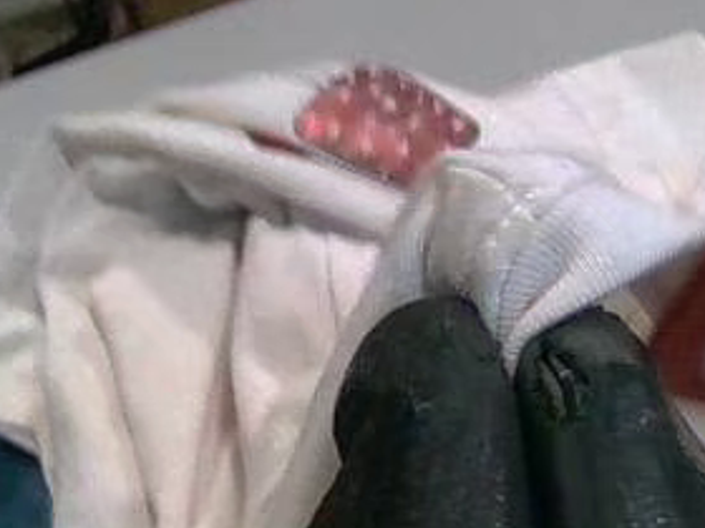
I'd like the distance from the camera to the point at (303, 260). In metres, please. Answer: Roughly 0.272 metres from the viewpoint.
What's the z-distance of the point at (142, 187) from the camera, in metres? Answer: I'd say 0.320 metres.
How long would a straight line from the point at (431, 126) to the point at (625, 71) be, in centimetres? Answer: About 19.7 centimetres.
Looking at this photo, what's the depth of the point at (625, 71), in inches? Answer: That's 17.8 inches.
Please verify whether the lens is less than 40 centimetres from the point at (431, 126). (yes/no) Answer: yes
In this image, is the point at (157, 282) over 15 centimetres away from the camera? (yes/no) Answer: yes
